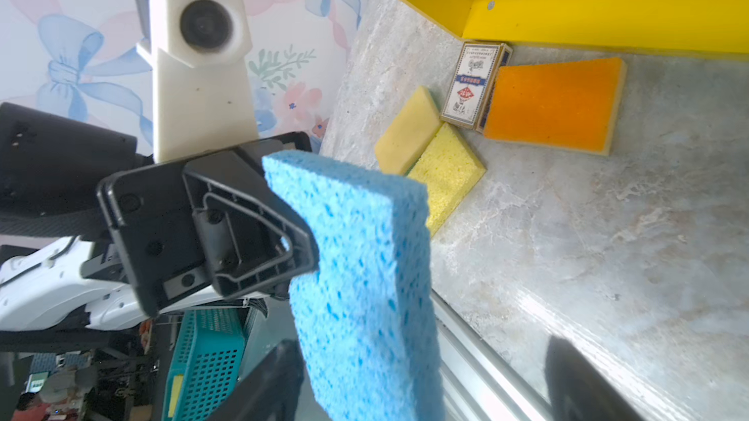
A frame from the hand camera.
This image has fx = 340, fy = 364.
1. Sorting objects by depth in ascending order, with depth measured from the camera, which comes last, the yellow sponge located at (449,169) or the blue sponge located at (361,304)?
the yellow sponge
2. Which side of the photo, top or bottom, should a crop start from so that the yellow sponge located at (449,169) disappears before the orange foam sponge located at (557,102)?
bottom
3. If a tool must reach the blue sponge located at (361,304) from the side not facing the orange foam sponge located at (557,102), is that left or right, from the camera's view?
left
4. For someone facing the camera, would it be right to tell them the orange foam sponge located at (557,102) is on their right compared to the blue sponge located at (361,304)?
no
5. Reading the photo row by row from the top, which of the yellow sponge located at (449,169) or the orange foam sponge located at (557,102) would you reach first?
the orange foam sponge
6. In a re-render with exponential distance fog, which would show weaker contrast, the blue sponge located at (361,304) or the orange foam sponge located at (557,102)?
the orange foam sponge
